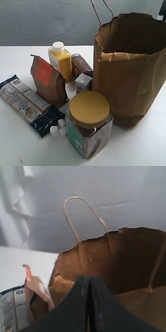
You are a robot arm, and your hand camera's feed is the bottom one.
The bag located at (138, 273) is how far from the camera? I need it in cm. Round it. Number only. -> 43
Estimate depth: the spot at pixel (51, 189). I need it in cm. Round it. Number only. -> 92
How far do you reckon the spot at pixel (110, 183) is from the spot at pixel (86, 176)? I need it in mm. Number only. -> 110
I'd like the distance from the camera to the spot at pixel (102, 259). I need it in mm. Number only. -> 417
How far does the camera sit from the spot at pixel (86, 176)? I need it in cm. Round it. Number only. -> 86
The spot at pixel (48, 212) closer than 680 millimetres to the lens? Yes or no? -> No
